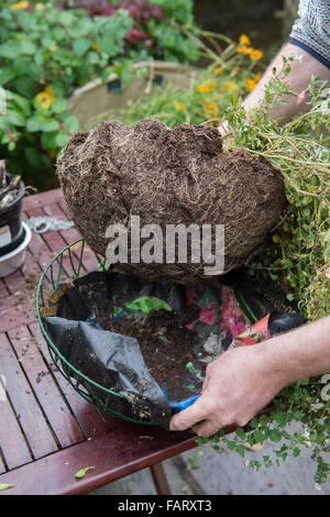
Along the camera's viewing axis, the green wire basket frame is 101.1 centimetres out.
A string stretched from the green wire basket frame seen at (x=55, y=354) to the black plastic liner seen at (x=125, y=354) would measure 9.9 centimetres.
The direct distance between the dry soil clump seen at (x=169, y=189) and the surface at (x=84, y=344) works out to 22.3 centimetres.
In camera coordinates, the black plastic liner has a depth of 97.9 centimetres.
The segment joining the surface at (x=230, y=221) and the surface at (x=309, y=270) has a length of 12.5 centimetres.
The surface at (x=230, y=221) lies at roughly 99.6 centimetres from the camera.
